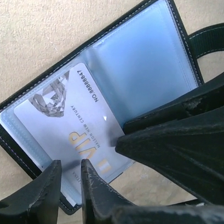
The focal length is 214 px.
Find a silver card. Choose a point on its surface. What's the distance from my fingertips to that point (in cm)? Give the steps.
Where the fingertips would meet: at (70, 164), depth ≈ 14.8 cm
Silver card: at (63, 116), depth ≈ 14.4 cm
Forward = object depth - fingertip depth = 14.4 - 14.8 = -0.4 cm
Right of the fingertips ≈ -0.5 cm
Down from the fingertips ≈ -3.3 cm
Distance = √(forward² + right² + down²) = √((-0.4)² + (-0.5)² + (-3.3)²) = 3.4 cm
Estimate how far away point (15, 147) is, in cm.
14.1
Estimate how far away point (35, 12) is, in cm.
13.0
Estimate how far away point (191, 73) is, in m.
0.170
